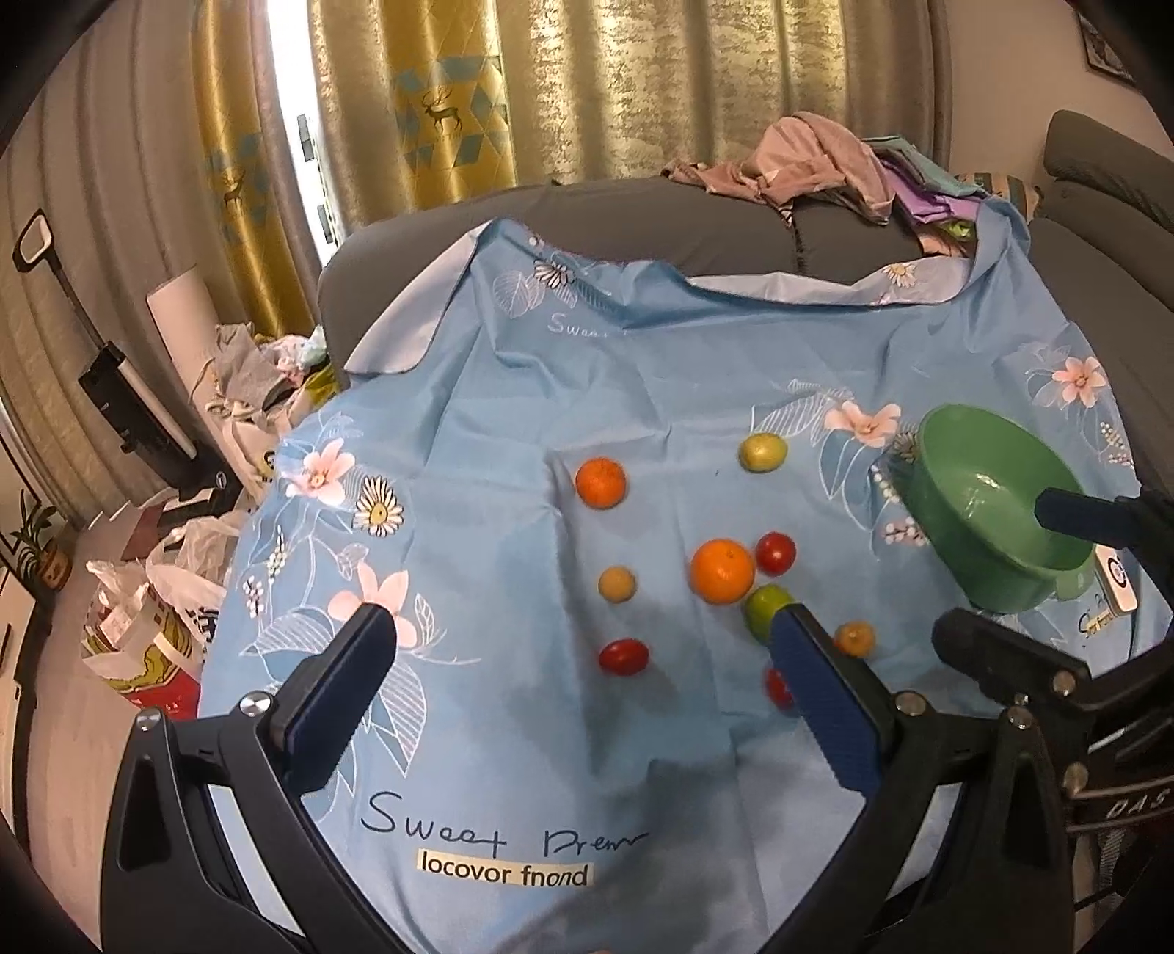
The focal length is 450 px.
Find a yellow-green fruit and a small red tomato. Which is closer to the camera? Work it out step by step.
Yellow-green fruit: at (764, 452), depth: about 37.7 cm
Small red tomato: at (621, 657), depth: about 26.4 cm
Compare the depths: 26.4 < 37.7
Answer: small red tomato
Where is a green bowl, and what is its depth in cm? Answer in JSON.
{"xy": [972, 498], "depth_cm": 32.6}
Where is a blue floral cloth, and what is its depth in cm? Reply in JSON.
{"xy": [515, 796], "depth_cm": 21.3}
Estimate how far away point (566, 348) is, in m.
0.583
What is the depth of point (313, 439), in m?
0.483
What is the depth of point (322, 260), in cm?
83.2
